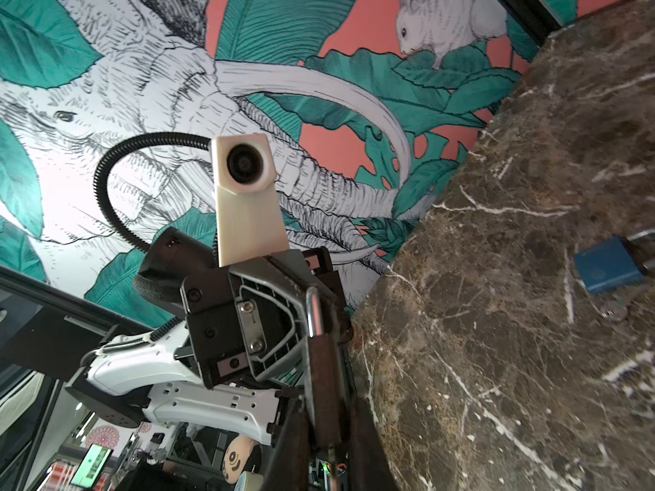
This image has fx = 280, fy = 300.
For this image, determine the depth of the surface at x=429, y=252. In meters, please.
0.536 m

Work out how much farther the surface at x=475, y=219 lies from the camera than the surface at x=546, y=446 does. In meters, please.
0.222 m

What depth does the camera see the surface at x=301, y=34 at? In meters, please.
0.534 m

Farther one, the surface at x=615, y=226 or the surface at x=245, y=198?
the surface at x=615, y=226

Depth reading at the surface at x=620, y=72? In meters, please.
0.365 m

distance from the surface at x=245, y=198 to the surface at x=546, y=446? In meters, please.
0.329 m

